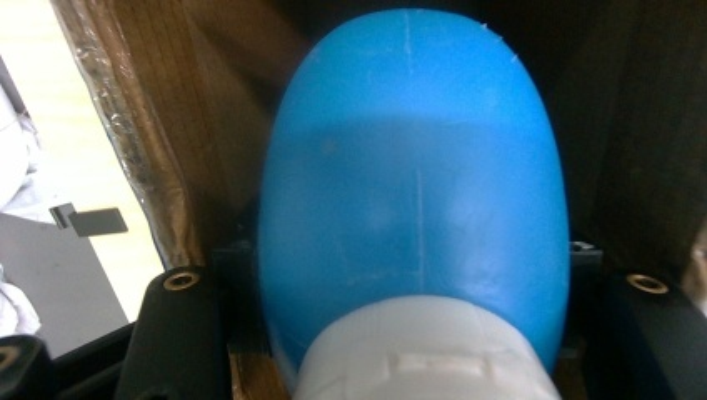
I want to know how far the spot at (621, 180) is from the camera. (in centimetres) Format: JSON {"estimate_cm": 7.8}
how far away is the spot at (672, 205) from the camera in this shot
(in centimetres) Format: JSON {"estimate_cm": 6.5}
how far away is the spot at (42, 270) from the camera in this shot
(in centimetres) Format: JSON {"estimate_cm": 111.7}
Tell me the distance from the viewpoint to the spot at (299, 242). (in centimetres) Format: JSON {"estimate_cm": 7.1}
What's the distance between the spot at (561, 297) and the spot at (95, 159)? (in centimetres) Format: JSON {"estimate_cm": 30.3}
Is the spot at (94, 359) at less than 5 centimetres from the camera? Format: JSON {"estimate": false}
